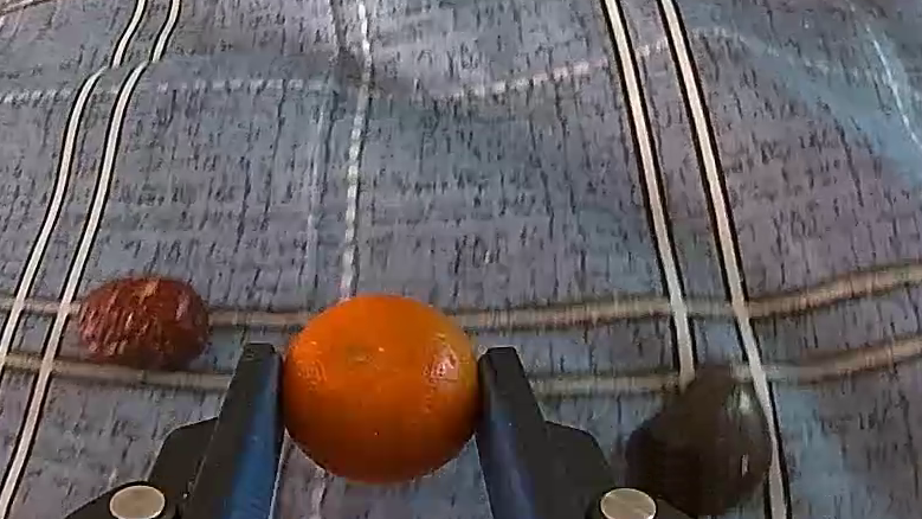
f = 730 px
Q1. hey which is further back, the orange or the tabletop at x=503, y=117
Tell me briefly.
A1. The tabletop is deeper.

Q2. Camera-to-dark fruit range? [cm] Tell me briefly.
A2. The camera is 10.3 cm from the dark fruit.

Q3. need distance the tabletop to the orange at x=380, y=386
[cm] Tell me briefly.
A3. Best guess: 9.2 cm.

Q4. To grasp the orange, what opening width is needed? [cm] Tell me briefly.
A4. I'd estimate 3.0 cm.

